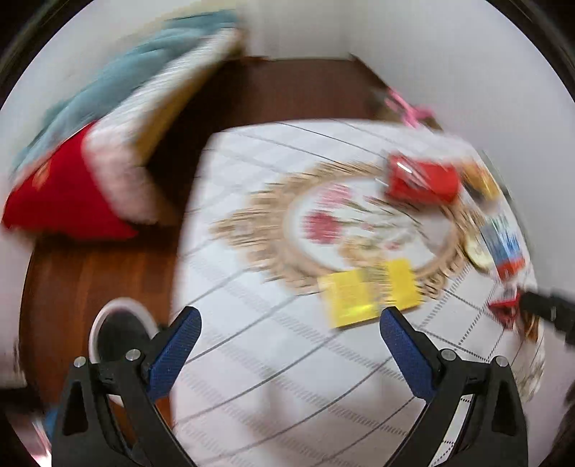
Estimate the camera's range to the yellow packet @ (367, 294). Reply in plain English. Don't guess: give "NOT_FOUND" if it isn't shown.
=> Roughly 20.6 cm.
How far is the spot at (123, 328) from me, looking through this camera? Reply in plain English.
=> Maybe 43.7 cm.
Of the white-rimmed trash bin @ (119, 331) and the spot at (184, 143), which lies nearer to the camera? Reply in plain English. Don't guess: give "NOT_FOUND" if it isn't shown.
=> the white-rimmed trash bin @ (119, 331)
